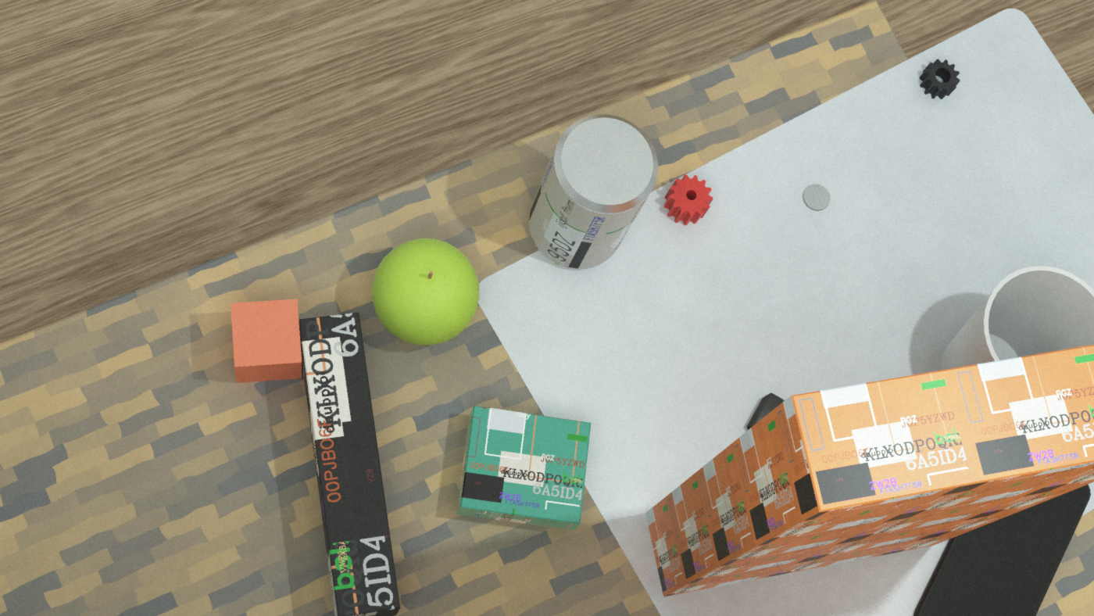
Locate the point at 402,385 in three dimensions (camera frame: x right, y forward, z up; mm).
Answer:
(-95, 1090, -51)

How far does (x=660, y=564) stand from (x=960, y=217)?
342mm

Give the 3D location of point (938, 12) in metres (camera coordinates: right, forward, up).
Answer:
(0.501, 2.111, 0.378)

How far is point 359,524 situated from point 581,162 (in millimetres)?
263

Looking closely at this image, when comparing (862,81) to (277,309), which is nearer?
(277,309)

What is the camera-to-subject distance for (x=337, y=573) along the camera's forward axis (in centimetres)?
100.6

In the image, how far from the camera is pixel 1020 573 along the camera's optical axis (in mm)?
1107

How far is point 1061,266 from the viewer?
1.186 metres

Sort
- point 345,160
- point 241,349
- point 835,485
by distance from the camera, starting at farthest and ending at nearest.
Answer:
1. point 345,160
2. point 241,349
3. point 835,485

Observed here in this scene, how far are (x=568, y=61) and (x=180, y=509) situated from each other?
1090 millimetres

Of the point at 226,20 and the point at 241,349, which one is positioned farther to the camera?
the point at 226,20

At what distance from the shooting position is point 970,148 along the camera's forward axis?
120.2cm

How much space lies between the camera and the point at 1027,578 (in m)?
1.107

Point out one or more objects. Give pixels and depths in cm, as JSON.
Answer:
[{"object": "box", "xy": [880, 470], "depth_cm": 76.7}, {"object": "can", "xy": [592, 191], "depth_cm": 101.6}]

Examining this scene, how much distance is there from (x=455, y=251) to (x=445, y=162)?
899 millimetres

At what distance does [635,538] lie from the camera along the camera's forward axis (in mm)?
1083

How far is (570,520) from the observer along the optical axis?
1.052 m

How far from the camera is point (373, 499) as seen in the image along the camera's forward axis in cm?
102.2
